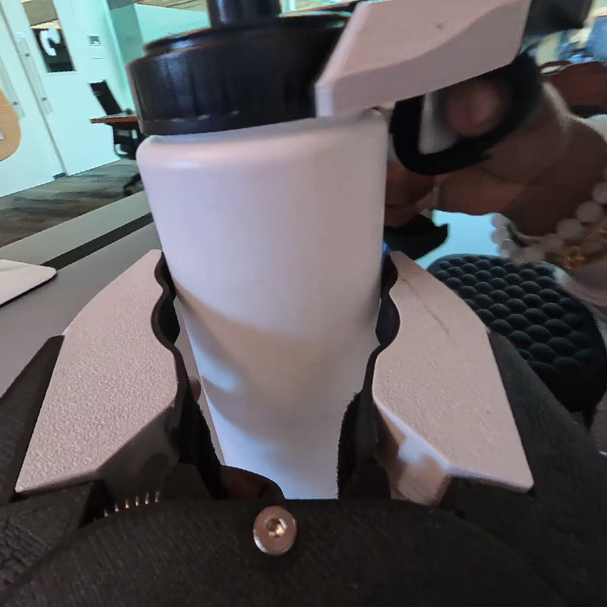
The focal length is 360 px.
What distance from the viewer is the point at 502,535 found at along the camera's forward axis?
0.06m

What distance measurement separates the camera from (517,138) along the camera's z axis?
150mm

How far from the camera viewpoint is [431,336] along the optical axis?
0.09 metres

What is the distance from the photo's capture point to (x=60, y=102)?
420.0cm

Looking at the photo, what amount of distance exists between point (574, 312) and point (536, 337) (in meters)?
0.05

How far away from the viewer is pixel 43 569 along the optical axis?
0.05 meters

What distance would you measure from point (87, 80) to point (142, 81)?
6.00 meters

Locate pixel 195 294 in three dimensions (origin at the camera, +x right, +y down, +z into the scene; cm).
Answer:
(-3.1, -0.3, 9.9)

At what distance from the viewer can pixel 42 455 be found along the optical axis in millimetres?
61

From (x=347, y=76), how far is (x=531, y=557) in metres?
0.08

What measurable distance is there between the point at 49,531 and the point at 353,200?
0.08 meters

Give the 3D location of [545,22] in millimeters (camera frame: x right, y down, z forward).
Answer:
(60, -70, 90)

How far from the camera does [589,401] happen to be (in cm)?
23.8

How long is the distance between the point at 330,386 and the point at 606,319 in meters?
0.26

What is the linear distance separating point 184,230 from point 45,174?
17.981 feet

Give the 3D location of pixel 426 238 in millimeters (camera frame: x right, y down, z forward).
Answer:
(63, -35, 193)

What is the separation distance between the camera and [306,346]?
10.2cm

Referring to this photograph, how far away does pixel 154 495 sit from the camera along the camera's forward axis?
7.0 cm
